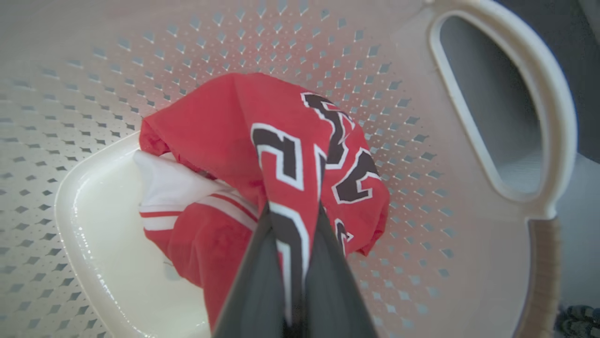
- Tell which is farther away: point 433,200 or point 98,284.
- point 98,284
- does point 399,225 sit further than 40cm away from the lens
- no
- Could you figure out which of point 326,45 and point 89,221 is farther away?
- point 89,221
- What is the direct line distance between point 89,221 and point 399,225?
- 25.8cm
